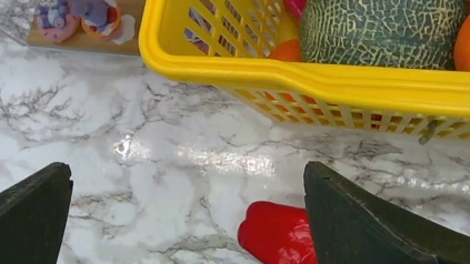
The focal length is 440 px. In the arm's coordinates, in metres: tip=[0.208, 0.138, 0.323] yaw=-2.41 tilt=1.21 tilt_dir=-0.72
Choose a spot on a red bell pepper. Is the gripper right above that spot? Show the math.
Red bell pepper: at (275, 234)
Where the gripper would land: (288, 224)
Gap right in the picture: about -0.012 m
Gap up in the picture: about -0.008 m
Picture right, in the arm's axes = (cos(yaw), sin(yaw)) = (cos(-2.41), sin(-2.41)) = (-0.744, -0.668)
Picture up, in the arm's axes = (-sin(yaw), cos(yaw)) = (0.668, -0.744)
Move = gap right * picture right + gap up * picture up = -0.012 * (-0.744, -0.668) + (-0.008) * (0.668, -0.744) = (0.004, 0.014) m
Target = tip + move = (0.208, 0.138) + (0.004, 0.014) = (0.212, 0.152) m
Length of the move = sqrt(0.004^2 + 0.014^2) = 0.015 m
Lined up (within 0.02 m)? 0.015 < 0.02, so yes
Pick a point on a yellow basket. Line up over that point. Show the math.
Yellow basket: at (216, 18)
Where the gripper would land: (288, 224)
Gap right in the picture: about -0.027 m
Gap up in the picture: about 0.142 m
Picture right, in the arm's axes = (cos(yaw), sin(yaw)) = (cos(-2.41), sin(-2.41)) = (-0.744, -0.668)
Picture up, in the arm's axes = (-sin(yaw), cos(yaw)) = (0.668, -0.744)
Move = gap right * picture right + gap up * picture up = -0.027 * (-0.744, -0.668) + 0.142 * (0.668, -0.744) = (0.115, -0.088) m
Target = tip + move = (0.208, 0.138) + (0.115, -0.088) = (0.323, 0.050) m
Length of the move = sqrt(0.115^2 + (-0.088)^2) = 0.145 m
Already lined up (within 0.02 m)? 0.145 >= 0.02, so no
